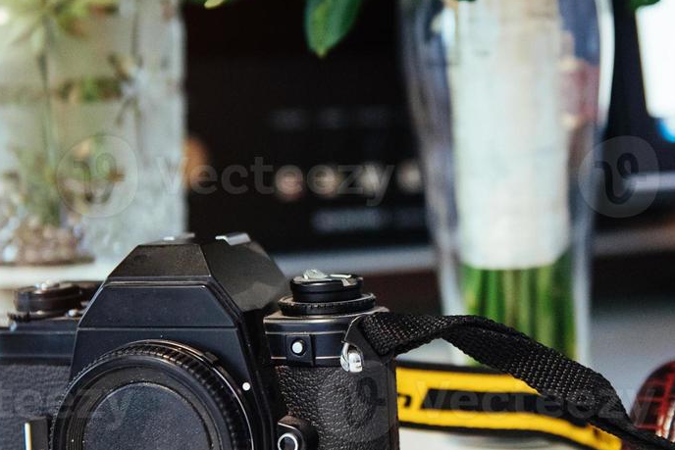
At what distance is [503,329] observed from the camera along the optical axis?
439 mm

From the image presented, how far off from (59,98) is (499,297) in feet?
0.89

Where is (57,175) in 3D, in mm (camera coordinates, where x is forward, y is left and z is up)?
(654, 154, 28)

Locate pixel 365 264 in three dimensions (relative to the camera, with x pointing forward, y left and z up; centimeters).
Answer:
(75, -2, -3)

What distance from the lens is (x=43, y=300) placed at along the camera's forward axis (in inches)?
18.5

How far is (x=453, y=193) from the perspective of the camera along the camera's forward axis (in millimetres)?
578

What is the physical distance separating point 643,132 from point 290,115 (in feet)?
0.80

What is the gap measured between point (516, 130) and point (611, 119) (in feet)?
0.42

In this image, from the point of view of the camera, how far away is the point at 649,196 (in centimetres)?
65

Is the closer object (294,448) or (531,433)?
(294,448)

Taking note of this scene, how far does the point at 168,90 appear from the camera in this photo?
0.69m

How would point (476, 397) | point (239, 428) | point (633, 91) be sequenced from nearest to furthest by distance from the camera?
point (239, 428)
point (476, 397)
point (633, 91)

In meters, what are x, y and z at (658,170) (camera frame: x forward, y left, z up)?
(0.65, -0.18, 0.03)

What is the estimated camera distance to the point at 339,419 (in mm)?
423

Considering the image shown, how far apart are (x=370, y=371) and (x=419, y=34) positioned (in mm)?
221

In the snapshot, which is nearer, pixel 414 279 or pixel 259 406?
pixel 259 406

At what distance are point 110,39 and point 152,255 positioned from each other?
0.26 m

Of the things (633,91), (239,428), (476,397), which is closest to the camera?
(239,428)

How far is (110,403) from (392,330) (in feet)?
0.34

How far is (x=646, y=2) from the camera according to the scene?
53 centimetres

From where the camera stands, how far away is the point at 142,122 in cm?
67

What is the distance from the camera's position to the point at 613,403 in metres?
0.43

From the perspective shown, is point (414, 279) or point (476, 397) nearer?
point (476, 397)
